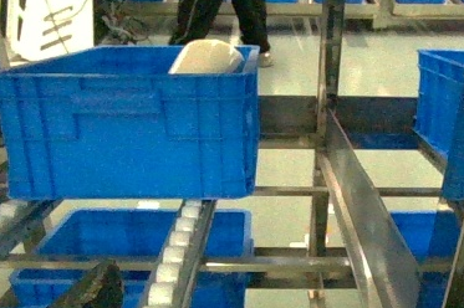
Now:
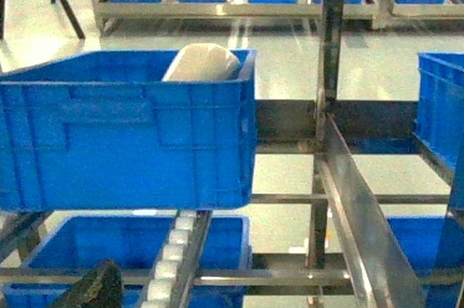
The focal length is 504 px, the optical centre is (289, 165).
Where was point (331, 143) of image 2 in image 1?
[332, 137]
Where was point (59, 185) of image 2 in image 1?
[68, 175]
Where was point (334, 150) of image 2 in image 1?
[335, 145]
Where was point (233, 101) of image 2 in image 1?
[238, 93]
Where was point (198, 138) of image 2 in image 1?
[203, 129]
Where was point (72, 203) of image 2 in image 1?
[81, 191]
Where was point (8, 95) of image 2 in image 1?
[20, 86]
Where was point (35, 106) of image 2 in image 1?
[46, 97]
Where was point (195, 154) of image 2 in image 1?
[201, 145]
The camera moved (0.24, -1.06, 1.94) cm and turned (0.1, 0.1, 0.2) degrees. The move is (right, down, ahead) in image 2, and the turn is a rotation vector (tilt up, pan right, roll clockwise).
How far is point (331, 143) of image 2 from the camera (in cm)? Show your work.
Match in image 1: (332, 137)
Lens distortion: small
With the camera's turn undone = (332, 137) rotated by (-0.1, -0.1, -0.2) degrees = (331, 138)
Disparity in y = 138 - 143 = -5 px, too small to triangulate
Estimated depth ≈ 88.5 cm
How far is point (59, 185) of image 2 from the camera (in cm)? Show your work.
Match in image 1: (68, 175)
Lens distortion: small
With the camera's turn undone = (68, 175) rotated by (-0.1, -0.1, -0.2) degrees = (67, 177)
Disparity in x = 67 - 59 = 8 px, too small to triangulate
Estimated depth ≈ 60.5 cm
